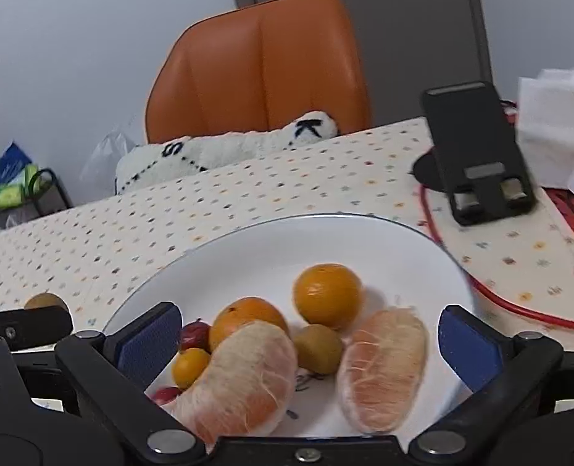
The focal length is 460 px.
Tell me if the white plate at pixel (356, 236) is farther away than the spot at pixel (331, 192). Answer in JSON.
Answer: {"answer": false}
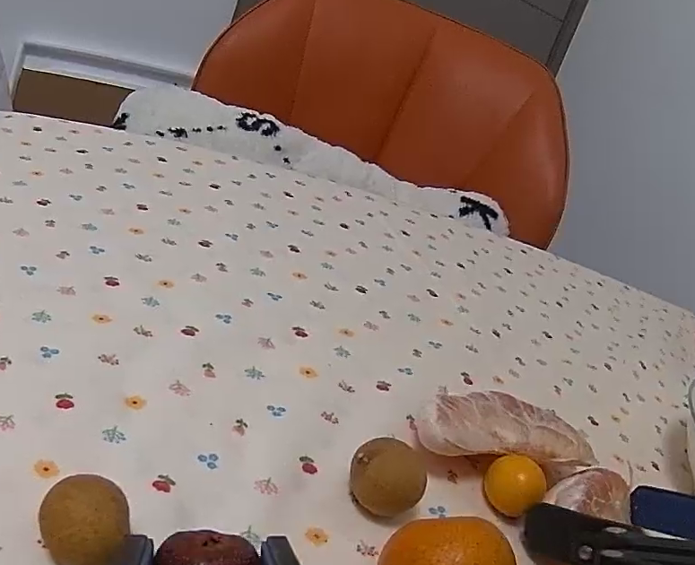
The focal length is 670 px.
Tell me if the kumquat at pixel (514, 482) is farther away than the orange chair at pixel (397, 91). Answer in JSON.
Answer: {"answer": false}
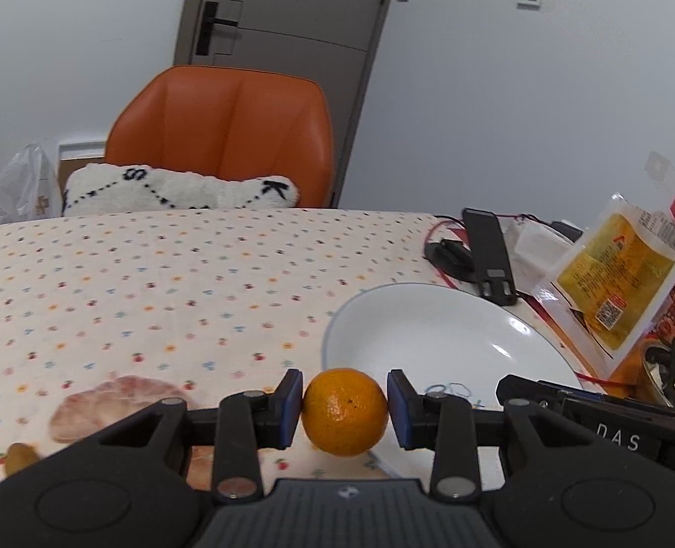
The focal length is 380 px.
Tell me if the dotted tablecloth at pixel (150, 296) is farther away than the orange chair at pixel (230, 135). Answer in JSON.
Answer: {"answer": false}
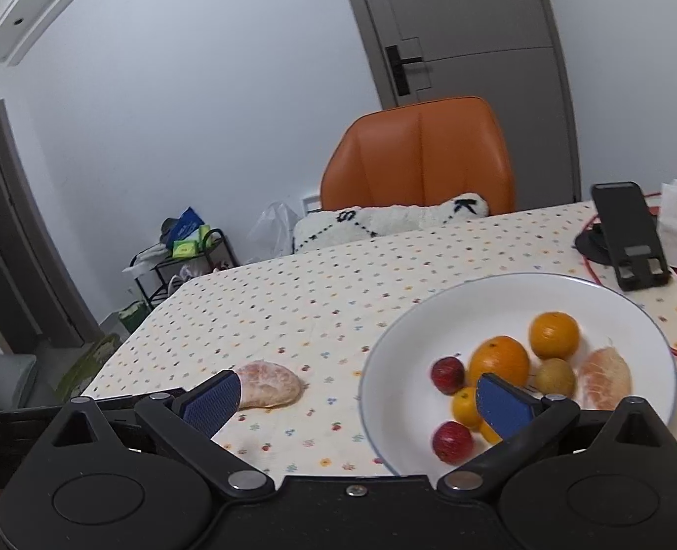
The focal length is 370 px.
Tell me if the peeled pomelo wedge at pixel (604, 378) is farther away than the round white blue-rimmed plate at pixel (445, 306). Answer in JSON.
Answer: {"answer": false}
